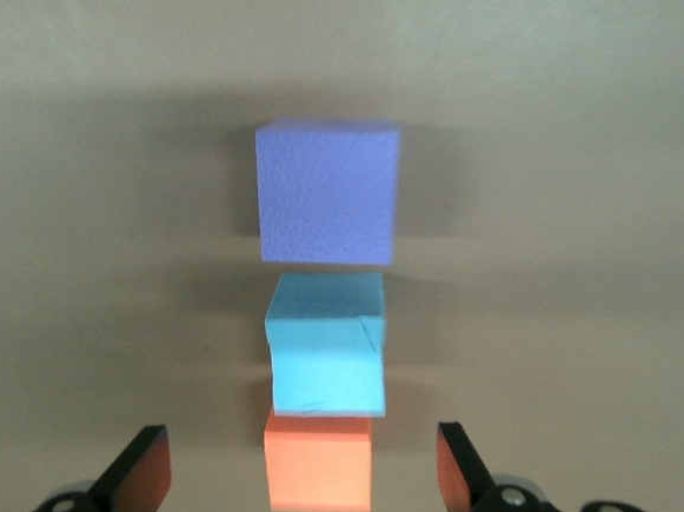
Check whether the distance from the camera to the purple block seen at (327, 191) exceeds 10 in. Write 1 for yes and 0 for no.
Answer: 0
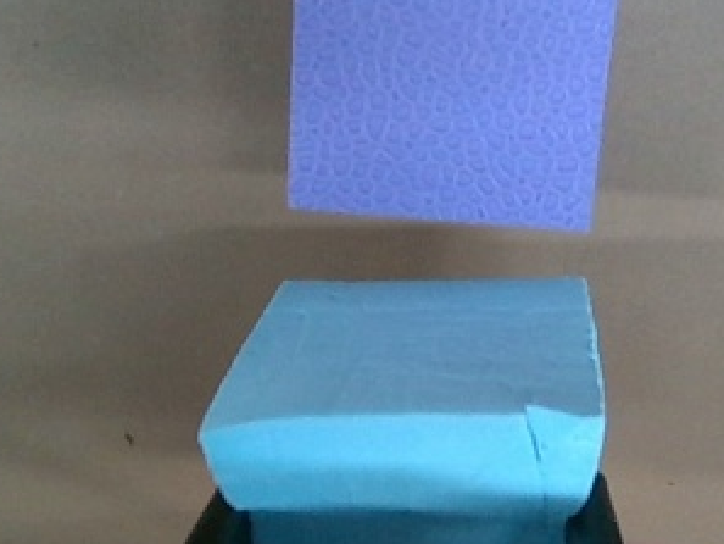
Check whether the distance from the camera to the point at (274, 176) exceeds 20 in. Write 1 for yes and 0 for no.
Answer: 0
